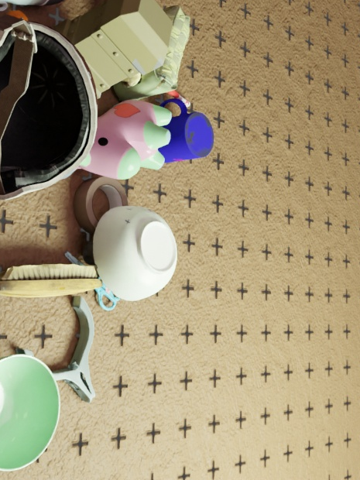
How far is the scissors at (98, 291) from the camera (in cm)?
114.1
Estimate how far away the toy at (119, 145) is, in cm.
113.1
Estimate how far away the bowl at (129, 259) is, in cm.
111.8
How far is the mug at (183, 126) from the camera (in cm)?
125.2
